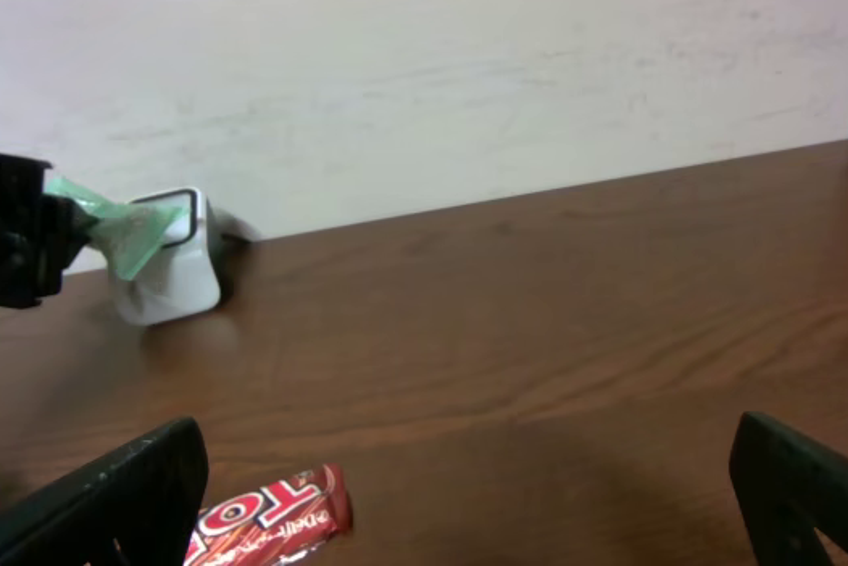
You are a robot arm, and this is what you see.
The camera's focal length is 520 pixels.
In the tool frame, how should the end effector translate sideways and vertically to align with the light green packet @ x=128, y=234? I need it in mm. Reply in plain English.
To center the light green packet @ x=128, y=234 on the tool axis, the gripper moves 274 mm left and 76 mm down.
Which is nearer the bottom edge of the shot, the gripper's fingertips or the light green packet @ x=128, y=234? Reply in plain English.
The gripper's fingertips are nearer the bottom of the shot than the light green packet @ x=128, y=234.
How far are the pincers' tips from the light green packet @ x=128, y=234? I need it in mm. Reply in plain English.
The distance separating the light green packet @ x=128, y=234 from the fingertips is 431 mm.
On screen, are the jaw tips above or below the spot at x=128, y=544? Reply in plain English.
The jaw tips appear above the spot at x=128, y=544 in the picture.
